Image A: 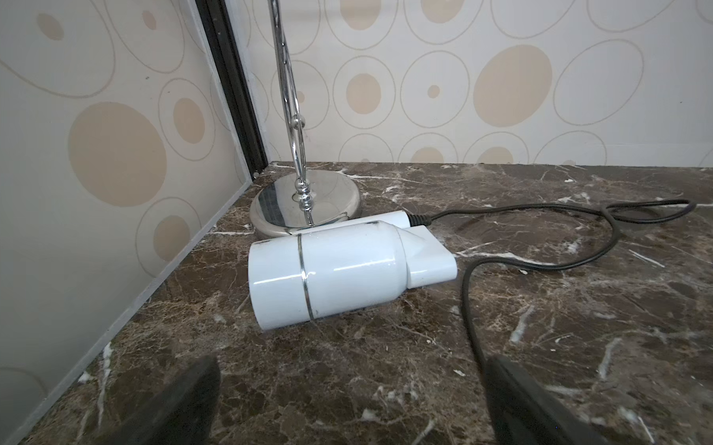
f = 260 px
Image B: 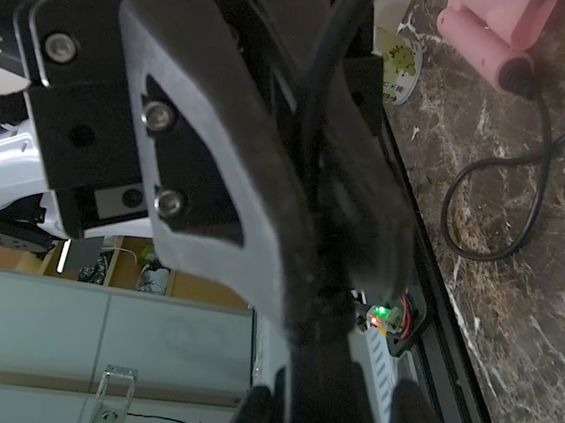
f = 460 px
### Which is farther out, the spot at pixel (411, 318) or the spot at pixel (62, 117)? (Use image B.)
spot at pixel (411, 318)

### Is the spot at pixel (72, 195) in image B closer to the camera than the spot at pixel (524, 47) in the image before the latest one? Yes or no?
Yes.

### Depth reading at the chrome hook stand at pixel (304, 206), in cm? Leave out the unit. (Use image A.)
33.4

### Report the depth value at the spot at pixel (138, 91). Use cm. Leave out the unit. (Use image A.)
30.1

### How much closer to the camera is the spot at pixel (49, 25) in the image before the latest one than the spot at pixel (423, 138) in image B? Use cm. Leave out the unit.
23.3

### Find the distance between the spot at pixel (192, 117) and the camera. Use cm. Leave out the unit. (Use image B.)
8.8

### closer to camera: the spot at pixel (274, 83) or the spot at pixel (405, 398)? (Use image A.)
spot at pixel (405, 398)

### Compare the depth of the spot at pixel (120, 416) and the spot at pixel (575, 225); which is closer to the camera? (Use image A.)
spot at pixel (120, 416)

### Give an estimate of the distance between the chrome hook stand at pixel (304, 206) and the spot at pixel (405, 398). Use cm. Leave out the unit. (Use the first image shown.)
22.5

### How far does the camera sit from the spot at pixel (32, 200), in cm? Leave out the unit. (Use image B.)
35.2

